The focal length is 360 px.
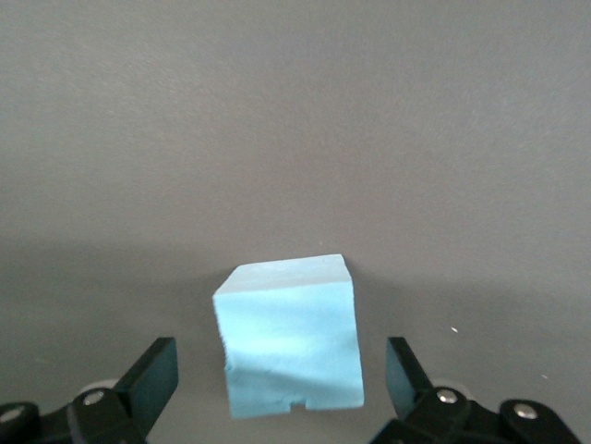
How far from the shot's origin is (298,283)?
162mm

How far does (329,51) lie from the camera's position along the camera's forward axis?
20.0 cm

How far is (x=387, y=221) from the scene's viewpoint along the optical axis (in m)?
0.210

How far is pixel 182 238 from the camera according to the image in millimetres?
211

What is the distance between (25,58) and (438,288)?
10.76 inches

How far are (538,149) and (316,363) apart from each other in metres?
0.175

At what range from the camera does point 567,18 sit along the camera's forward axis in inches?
7.84

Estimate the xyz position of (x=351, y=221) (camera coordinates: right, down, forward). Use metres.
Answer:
(0.031, -0.001, 0.210)

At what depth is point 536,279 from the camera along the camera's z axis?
0.702 feet

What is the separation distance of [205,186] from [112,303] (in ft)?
0.301

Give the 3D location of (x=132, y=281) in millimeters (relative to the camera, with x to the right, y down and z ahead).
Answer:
(-99, 35, 213)

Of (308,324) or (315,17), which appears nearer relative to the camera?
(308,324)

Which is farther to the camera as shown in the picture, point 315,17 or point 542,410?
point 315,17

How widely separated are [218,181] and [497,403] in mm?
219

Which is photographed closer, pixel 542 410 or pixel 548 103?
pixel 542 410

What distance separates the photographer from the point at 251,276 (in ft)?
0.615

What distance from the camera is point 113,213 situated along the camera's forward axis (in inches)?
8.25
